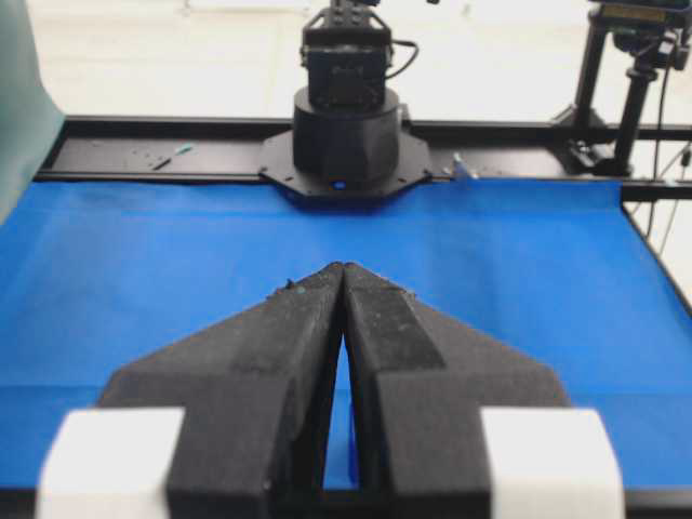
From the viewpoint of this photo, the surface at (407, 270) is 66.3 cm away.
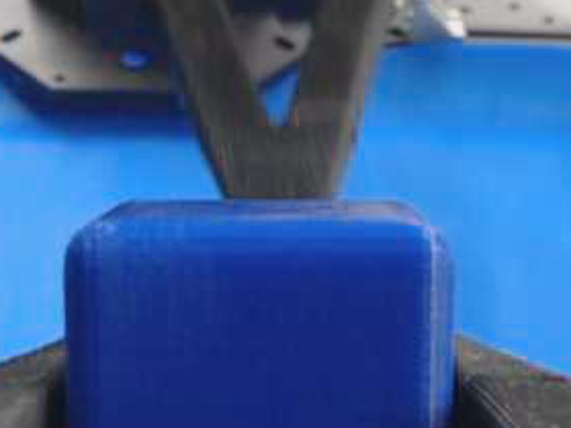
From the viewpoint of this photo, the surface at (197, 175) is 57.7 cm away.
